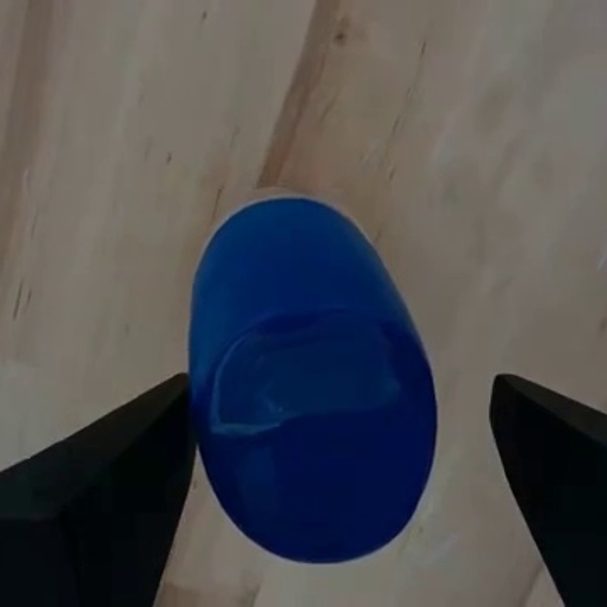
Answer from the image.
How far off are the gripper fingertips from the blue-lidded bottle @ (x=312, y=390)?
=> 2.8cm
